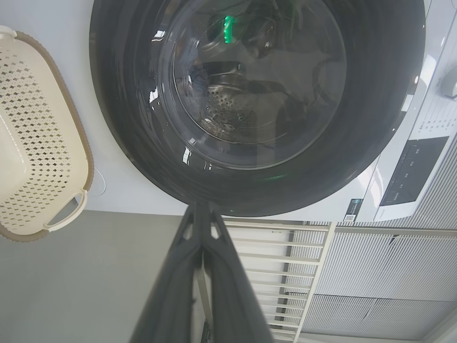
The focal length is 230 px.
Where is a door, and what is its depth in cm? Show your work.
Pixel: (127, 95)
Edges: (101, 108), (400, 108)
Size in pixels = 400 − 101 = 299 px
Physical size ≈ 44.5 cm
Distance from the camera = focal length × physical size / size in pixels = 230 × 44.5 / 299 = 34.2 cm
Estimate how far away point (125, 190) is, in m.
0.525
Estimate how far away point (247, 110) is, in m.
0.413
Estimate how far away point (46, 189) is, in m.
0.436
